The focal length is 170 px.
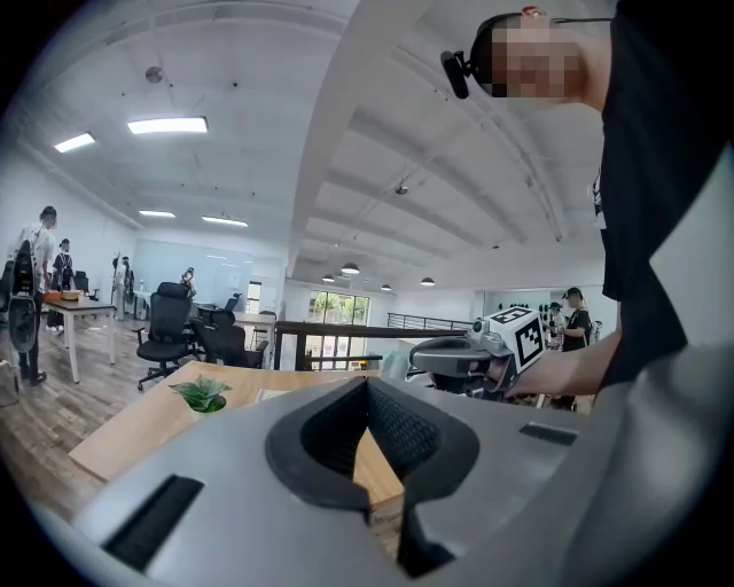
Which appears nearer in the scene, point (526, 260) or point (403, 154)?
point (403, 154)

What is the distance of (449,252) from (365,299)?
3.79m

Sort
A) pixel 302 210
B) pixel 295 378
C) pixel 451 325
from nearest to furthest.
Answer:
pixel 295 378 → pixel 302 210 → pixel 451 325

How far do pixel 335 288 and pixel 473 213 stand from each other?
5.35 m

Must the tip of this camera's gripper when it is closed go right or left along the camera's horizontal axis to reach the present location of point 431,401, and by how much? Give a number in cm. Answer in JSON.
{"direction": "right", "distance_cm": 2.3}

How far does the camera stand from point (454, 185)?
2.78 m

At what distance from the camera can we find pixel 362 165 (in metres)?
2.90

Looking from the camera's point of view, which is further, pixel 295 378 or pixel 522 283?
pixel 522 283

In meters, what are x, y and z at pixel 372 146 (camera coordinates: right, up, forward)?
(0.098, 2.485, 2.393)

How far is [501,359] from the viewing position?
18.5cm

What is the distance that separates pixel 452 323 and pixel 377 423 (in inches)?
261.65

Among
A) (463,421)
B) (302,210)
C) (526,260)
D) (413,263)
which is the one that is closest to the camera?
(463,421)

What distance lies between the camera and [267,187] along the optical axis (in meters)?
3.56

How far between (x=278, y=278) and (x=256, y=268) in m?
0.78

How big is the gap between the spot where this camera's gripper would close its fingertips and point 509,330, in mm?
200

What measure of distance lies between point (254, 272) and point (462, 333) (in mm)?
5791

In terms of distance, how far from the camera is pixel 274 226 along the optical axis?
5.20m

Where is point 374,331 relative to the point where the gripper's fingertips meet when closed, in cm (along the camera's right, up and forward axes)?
(5.5, -24.4, 120.4)

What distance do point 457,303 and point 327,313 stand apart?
193.08 inches

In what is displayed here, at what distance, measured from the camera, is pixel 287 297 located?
6.55 metres

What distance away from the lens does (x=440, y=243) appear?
18.496ft

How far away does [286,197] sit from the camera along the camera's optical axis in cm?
403.0

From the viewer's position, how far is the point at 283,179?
10.875 ft

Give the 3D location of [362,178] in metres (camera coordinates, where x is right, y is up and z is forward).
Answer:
(-0.071, 2.456, 3.283)

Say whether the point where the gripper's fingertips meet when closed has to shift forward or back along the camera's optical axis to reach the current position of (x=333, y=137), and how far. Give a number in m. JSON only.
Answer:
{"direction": "forward", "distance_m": 0.751}

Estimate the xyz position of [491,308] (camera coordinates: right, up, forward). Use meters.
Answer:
(4.584, -0.569, 5.532)
